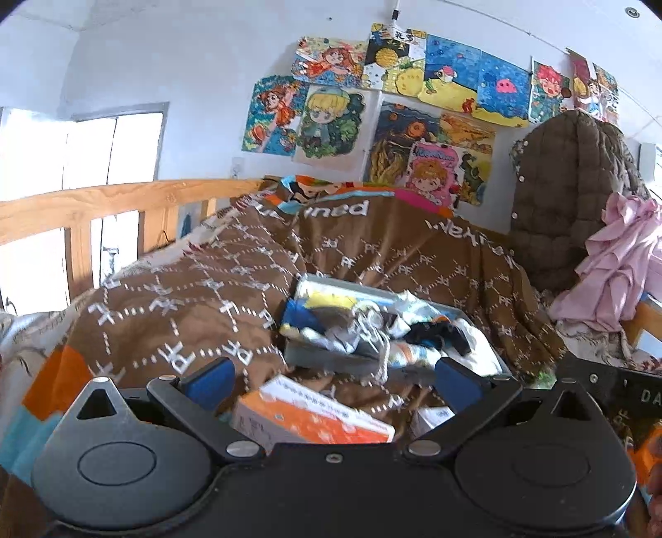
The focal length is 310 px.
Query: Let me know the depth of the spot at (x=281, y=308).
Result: Roughly 46.5 centimeters.
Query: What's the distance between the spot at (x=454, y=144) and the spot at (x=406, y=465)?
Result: Roughly 135.3 centimeters.
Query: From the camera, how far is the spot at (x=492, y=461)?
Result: Roughly 5.1 centimeters.
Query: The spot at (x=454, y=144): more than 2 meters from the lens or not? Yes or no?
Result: No.
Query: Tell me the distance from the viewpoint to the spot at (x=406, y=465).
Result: Roughly 5.5 centimeters.
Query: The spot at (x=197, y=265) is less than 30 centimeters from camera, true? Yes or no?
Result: No.
